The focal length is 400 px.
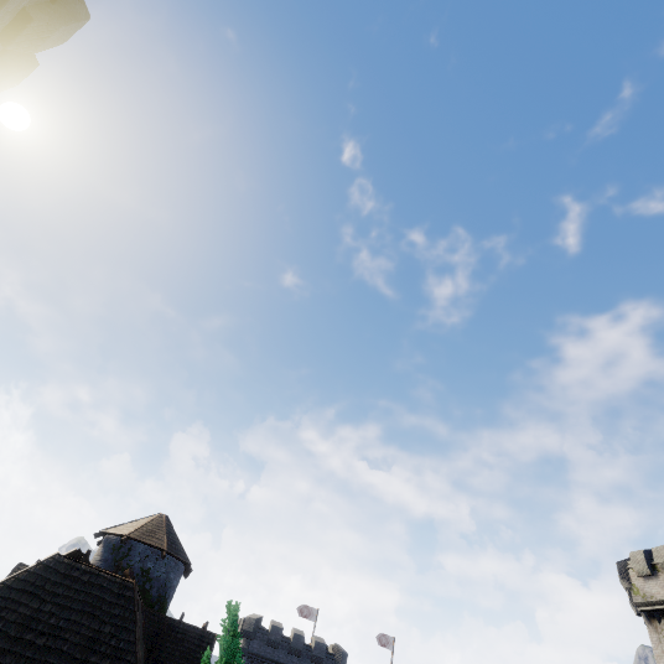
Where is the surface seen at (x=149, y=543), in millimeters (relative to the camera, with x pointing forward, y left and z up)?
(23612, 11013, -12483)

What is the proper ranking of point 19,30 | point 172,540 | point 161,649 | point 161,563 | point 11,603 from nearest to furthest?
point 19,30, point 11,603, point 161,649, point 161,563, point 172,540

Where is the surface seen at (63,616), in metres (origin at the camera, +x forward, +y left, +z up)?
(12.38, 8.46, -8.85)

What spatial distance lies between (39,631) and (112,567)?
12453 mm

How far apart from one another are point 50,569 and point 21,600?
3.89ft

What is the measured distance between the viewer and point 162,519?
26.5 meters

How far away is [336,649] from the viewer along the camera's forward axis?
45031 millimetres

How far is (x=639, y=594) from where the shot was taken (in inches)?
1387

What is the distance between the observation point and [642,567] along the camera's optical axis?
35342 mm

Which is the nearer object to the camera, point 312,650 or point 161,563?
point 161,563

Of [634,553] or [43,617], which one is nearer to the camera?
[43,617]

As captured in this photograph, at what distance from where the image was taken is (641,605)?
3490cm

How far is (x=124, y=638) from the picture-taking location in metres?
12.6

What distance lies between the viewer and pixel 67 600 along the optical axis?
504 inches

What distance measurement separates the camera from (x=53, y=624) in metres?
12.1

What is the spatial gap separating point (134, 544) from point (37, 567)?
11480mm

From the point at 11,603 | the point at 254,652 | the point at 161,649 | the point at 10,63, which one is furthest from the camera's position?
the point at 254,652

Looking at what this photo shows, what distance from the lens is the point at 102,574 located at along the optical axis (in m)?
14.0

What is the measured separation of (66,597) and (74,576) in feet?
2.45

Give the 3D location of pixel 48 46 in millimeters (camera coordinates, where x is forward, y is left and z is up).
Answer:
(9659, 7407, 7453)

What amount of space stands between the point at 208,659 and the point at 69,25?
2073 cm

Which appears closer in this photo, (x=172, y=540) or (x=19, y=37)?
(x=19, y=37)

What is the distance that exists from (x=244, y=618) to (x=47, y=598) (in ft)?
133
